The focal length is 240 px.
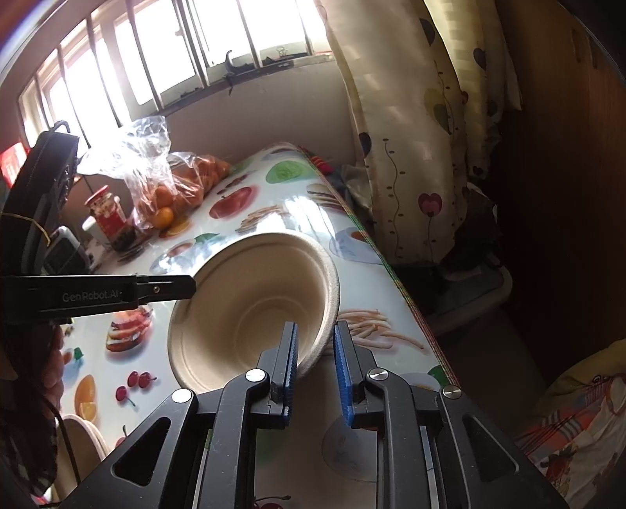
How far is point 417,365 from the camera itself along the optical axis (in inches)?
5.45

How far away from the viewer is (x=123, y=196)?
0.548 metres

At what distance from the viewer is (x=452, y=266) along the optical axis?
0.523m

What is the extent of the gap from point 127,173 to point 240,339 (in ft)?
1.433

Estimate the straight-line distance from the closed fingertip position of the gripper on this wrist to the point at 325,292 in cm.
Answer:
2.6

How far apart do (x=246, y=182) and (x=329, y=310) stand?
366 mm

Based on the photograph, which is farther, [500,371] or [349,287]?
[500,371]

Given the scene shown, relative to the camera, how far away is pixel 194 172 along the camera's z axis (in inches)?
15.81

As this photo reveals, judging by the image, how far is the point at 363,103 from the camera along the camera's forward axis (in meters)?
0.322

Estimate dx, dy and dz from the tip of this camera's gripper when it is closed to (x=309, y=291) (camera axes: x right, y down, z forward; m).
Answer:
(-0.003, -0.018, 0.046)

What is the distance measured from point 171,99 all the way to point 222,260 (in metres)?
0.597

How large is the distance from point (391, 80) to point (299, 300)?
1.130ft

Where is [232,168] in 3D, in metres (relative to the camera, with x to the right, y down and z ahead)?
(-0.183, -0.223, 0.496)

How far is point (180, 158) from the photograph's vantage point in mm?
400

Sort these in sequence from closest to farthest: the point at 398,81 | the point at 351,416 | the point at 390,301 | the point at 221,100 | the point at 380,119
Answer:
the point at 351,416
the point at 390,301
the point at 398,81
the point at 380,119
the point at 221,100

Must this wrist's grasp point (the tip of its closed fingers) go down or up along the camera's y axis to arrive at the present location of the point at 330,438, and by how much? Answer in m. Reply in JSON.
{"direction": "down", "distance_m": 0.068}

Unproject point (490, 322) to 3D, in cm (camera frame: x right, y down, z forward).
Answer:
(55.3, 17.6, 58.5)

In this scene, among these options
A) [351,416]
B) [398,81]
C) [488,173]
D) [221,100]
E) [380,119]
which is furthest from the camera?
[488,173]

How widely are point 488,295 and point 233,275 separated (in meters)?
0.596

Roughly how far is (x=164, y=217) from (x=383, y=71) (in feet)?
1.451

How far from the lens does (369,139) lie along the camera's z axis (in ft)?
1.158

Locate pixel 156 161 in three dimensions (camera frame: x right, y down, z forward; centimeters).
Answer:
(-31.2, -20.9, 37.6)

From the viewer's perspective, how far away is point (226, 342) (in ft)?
0.585

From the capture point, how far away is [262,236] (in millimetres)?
189

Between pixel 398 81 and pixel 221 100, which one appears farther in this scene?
pixel 221 100

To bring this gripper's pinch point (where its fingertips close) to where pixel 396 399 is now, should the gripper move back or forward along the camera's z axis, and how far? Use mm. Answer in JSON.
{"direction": "back", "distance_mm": 64}
